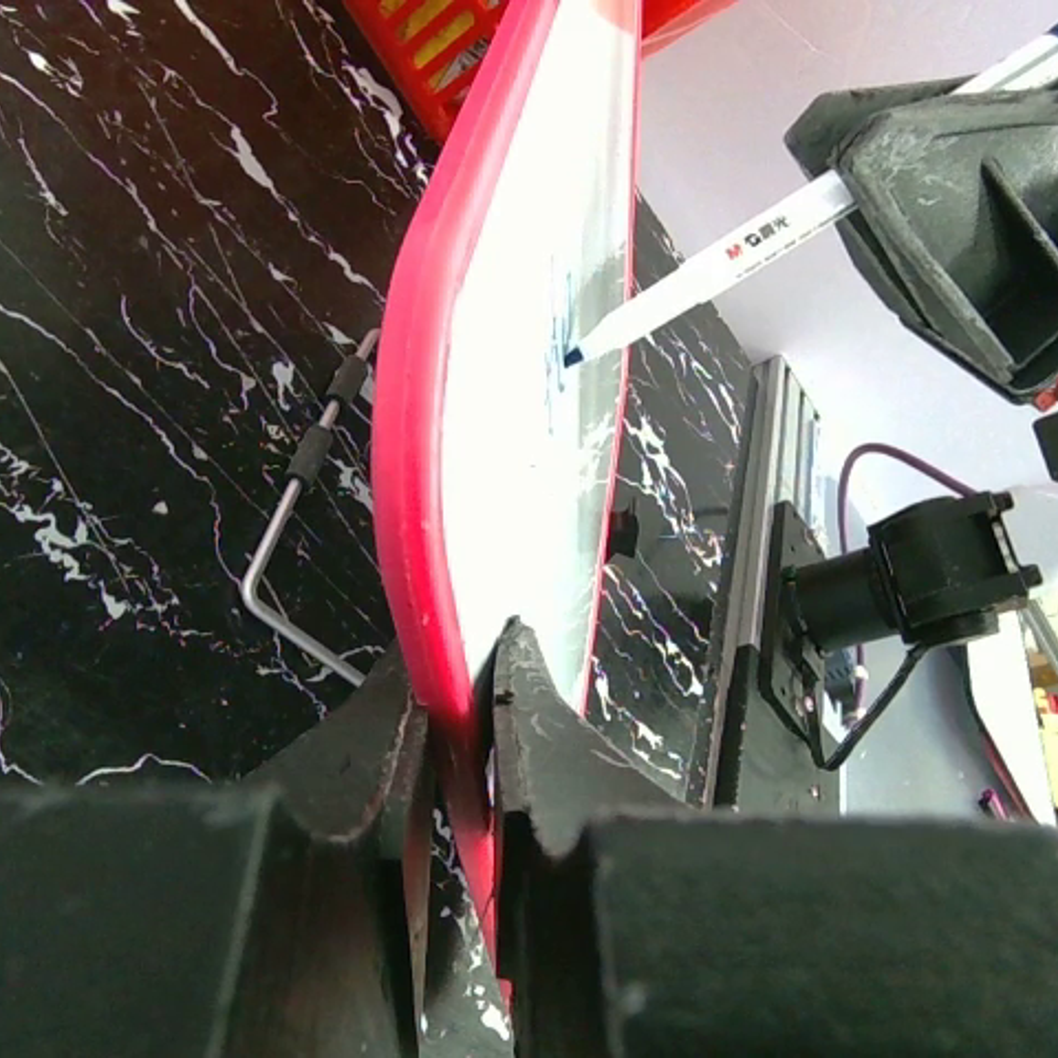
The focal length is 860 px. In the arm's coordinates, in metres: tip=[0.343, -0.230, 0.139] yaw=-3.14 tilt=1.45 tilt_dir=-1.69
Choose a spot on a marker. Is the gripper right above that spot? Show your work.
Marker: at (649, 309)
Going straight down, the gripper lands at: (457, 648)
Error right in the image ≈ 0.033 m
Error up in the image ≈ 0.086 m
Image right, in the arm's axes = (cos(yaw), sin(yaw)) = (cos(-3.14), sin(-3.14)) = (-1.000, -0.002)
Image up, in the arm's axes = (-sin(yaw), cos(yaw)) = (0.002, -1.000)
Move = error right × image right + error up × image up = 0.033 × (-1.000, -0.002) + 0.086 × (0.002, -1.000) = (-0.033, -0.086) m
New position = tip + move = (0.343, -0.230) + (-0.033, -0.086) = (0.310, -0.316) m
Distance to move = √((-0.033)² + (-0.086)²) = 0.092 m
Lined up (within 0.02 m)? 0.092 ≥ 0.02, so no
